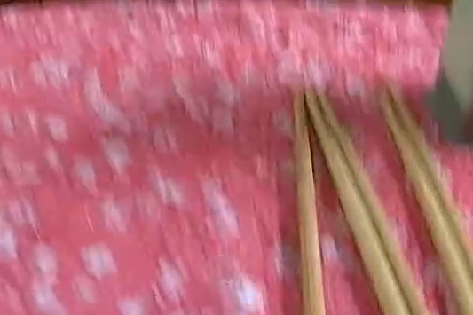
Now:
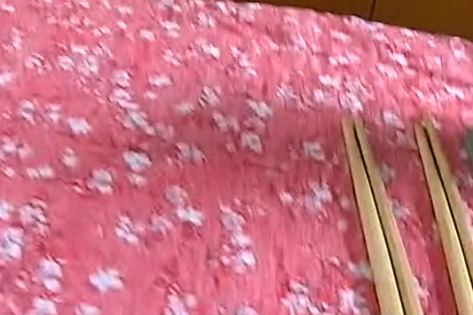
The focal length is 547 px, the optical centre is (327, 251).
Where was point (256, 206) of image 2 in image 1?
[234, 177]
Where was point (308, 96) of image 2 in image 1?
[272, 74]
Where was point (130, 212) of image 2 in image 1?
[114, 198]
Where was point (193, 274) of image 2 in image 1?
[181, 246]
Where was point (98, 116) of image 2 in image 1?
[74, 117]
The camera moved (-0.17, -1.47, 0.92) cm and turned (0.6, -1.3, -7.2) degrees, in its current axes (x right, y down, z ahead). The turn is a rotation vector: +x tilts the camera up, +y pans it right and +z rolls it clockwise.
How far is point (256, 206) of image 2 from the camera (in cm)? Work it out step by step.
Match in image 1: (234, 177)
Lens distortion: small
Corrected for the turn = (234, 177) rotated by (-0.6, 1.3, 7.2) degrees = (256, 173)
Disparity in y = 173 - 206 = -33 px
Pixels from centre = 173 - 251 = -78 px
Depth = (focal length * move down - pixels from centre * move ahead) / disparity = (547 * (-1.47) - (-78) * 0.92) / (-33) = (-804.09 - (-71.76)) / (-33) = -732.33 / (-33) = 22.2 cm
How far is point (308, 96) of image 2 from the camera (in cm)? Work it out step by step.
Match in image 1: (272, 74)
Lens distortion: too large to triangulate
Depth ~ 28.0 cm
